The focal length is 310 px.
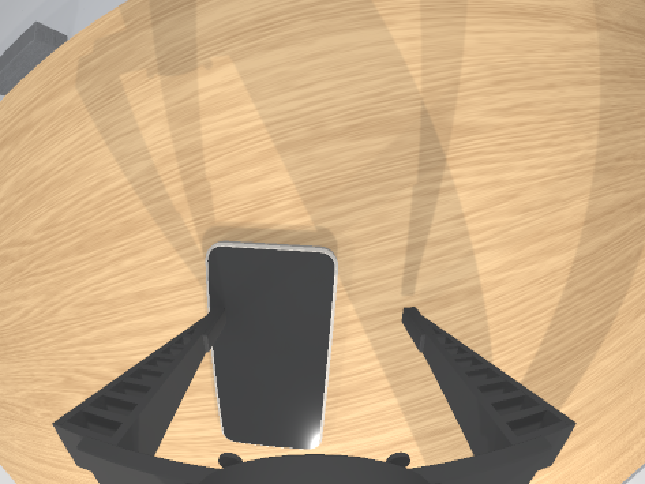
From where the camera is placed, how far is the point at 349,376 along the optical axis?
0.19m

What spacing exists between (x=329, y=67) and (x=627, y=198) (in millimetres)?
267

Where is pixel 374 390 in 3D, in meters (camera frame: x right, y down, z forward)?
(0.036, 0.102, 0.193)

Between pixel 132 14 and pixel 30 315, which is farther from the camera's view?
pixel 30 315

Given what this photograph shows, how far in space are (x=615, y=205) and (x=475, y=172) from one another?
5.96 inches

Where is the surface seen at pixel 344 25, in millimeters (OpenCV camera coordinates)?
(14, -126, 148)

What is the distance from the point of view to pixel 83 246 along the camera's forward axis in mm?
170

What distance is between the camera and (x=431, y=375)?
0.19 m

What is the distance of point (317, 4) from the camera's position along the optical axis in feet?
0.47

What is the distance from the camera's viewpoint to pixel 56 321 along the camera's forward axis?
0.18 metres

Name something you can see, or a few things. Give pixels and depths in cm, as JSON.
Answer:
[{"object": "phone", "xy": [272, 340], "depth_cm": 17.5}]

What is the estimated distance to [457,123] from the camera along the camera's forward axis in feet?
0.52

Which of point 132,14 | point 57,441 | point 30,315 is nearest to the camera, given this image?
point 132,14

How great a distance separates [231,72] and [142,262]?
0.13m

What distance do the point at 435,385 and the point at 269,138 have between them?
197 millimetres

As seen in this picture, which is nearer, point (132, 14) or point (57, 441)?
point (132, 14)

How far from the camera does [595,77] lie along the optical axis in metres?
0.15

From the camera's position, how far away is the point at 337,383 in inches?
7.51
